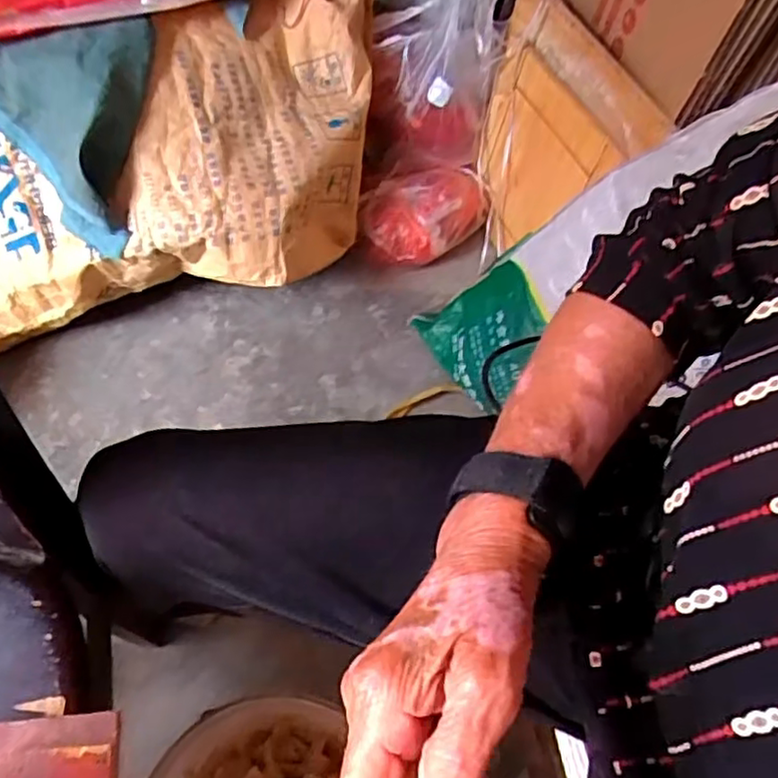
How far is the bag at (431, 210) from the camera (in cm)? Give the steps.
Opposite edges: (359, 214), (486, 214)
True span ≈ 22.2 cm
Span in pixels = 486 - 359 = 127 px
Focal length ≈ 660 px
Distance = focal length · true span / span in pixels = 660 · 22.2 / 127 = 115.4 cm
